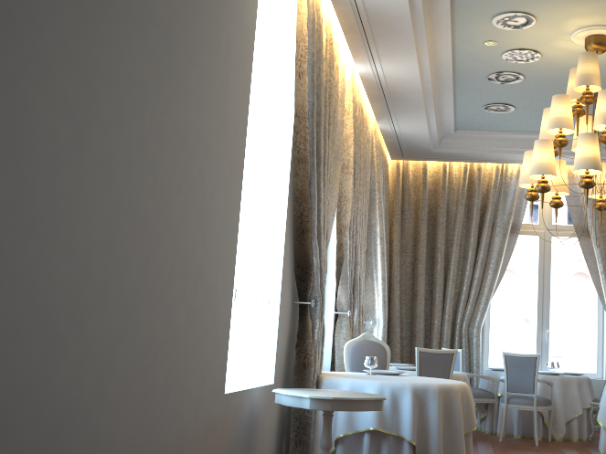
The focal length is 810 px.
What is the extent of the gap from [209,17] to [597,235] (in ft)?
30.4

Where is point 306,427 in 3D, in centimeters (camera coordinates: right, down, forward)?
(3, 164, 671)

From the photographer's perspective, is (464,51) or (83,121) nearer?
(83,121)

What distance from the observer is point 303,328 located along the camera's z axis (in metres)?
7.05

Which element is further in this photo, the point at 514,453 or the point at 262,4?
the point at 514,453

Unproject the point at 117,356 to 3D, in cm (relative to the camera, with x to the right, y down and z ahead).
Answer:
(-80, 56, 357)

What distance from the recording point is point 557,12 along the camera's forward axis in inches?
294

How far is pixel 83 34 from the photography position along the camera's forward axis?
3.12 meters

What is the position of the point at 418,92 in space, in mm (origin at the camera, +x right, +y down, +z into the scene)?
(1355, -1582, 9437)

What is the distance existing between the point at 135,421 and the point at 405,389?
3276mm

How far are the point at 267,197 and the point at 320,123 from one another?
84cm

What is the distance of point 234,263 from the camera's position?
17.3 feet

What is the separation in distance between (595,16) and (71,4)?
19.3ft

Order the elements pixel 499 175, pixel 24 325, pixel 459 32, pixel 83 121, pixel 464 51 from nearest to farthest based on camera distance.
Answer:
pixel 24 325 < pixel 83 121 < pixel 459 32 < pixel 464 51 < pixel 499 175

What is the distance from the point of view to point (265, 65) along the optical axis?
692 cm

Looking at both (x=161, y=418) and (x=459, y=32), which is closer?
(x=161, y=418)

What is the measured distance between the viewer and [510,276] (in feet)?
62.8

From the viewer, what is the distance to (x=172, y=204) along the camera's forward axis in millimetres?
4127

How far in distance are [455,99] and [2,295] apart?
8.50m

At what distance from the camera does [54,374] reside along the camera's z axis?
3043mm

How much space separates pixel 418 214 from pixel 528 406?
3955mm

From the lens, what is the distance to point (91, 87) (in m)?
3.21

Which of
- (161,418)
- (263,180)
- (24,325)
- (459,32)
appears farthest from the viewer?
(459,32)
